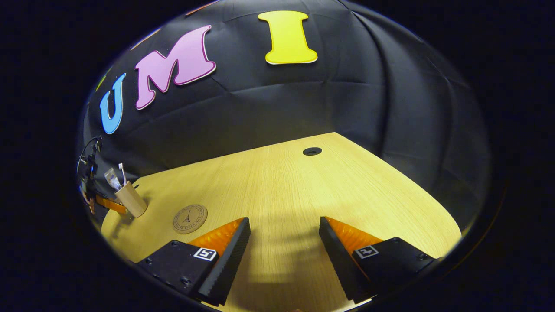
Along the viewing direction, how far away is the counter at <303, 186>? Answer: 9.4 inches.
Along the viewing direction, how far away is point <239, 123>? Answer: 16.9 inches.
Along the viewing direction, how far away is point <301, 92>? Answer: 15.4 inches.
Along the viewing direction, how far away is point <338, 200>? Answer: 7.4 inches.
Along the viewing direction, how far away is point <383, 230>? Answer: 4.4 inches.
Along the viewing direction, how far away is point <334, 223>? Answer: 4.8 inches.
